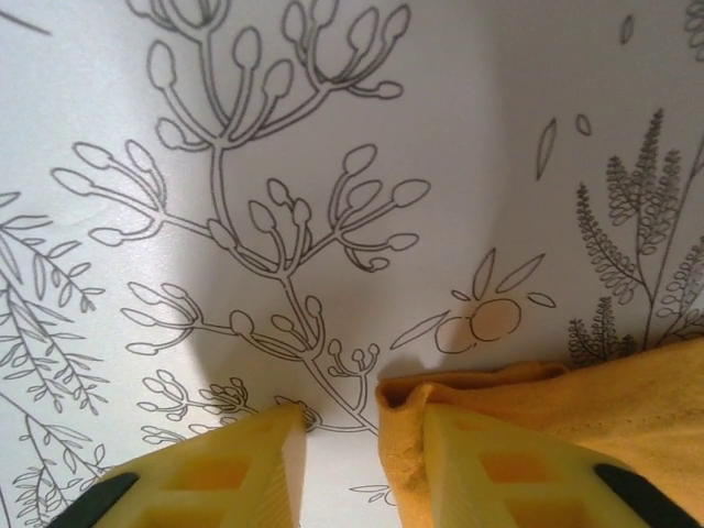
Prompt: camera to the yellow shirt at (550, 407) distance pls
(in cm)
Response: 9cm

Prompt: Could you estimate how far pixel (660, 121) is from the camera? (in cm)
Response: 6cm

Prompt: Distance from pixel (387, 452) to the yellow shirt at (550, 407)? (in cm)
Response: 4cm

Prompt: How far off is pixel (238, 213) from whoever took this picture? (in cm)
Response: 7cm

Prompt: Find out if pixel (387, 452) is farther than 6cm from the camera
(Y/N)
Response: Y

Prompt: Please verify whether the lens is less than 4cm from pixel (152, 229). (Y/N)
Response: N

